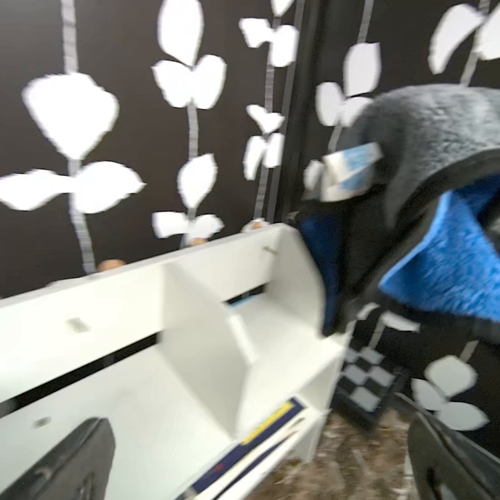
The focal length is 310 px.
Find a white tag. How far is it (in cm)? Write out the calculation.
Location: (346, 182)
Endpoints: (344, 150), (356, 195)
Size in the image = sqrt((356 - 344)^2 + (195 - 150)^2) = 47 px
Real size: about 2.4 cm
Distance from the camera = focal length * real size / size in the image = 310 * 2.4 / 47 = 15.8 cm
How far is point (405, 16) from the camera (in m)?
0.534
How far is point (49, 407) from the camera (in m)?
0.287
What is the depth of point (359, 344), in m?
0.740
